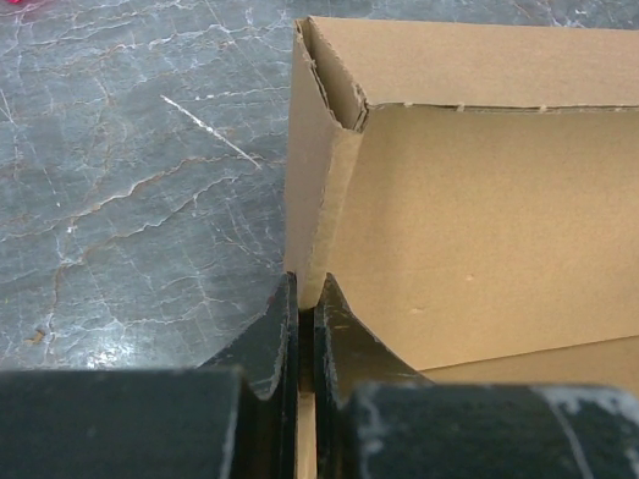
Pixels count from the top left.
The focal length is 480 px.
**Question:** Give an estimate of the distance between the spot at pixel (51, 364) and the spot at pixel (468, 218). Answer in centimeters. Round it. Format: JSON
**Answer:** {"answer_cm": 20}

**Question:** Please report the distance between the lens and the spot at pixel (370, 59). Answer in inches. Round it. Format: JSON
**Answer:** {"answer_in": 4}

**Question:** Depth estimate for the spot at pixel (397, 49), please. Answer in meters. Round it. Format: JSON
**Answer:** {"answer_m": 0.12}

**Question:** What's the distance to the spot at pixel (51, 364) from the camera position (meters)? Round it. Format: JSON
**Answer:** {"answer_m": 0.22}

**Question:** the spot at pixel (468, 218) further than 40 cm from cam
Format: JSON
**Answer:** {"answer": false}

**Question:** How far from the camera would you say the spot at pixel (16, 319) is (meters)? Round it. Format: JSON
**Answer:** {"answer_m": 0.22}

